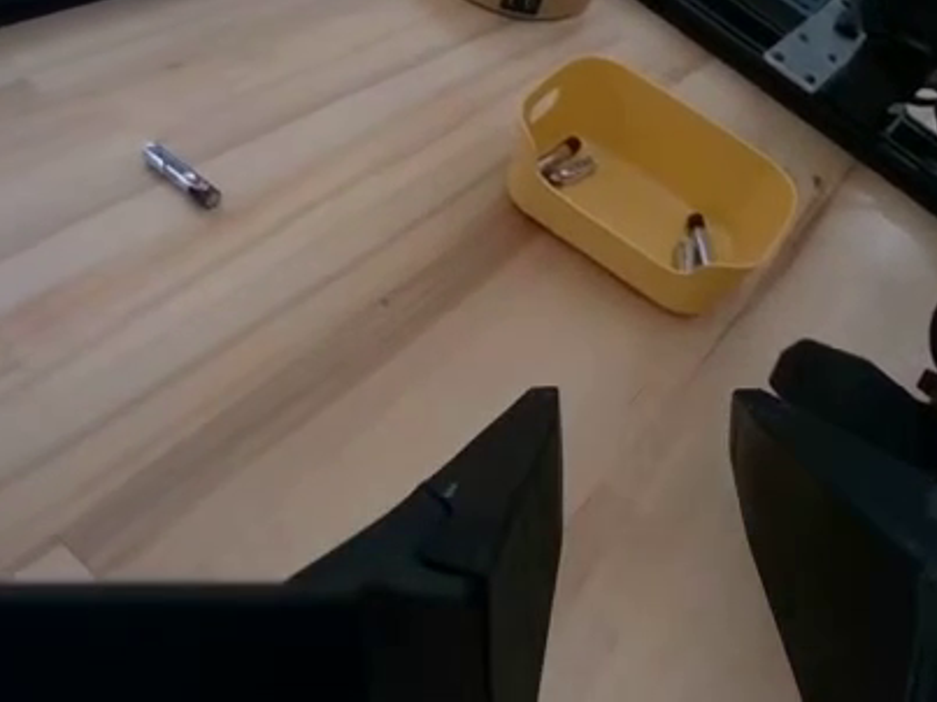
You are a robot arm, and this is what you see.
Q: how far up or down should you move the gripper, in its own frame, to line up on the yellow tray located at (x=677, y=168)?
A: 33 mm down.
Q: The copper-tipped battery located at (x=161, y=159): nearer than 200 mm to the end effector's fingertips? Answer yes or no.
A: No.
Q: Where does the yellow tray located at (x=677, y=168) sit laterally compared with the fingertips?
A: 51 mm to the right.
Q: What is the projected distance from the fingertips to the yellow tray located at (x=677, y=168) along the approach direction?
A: 369 mm.
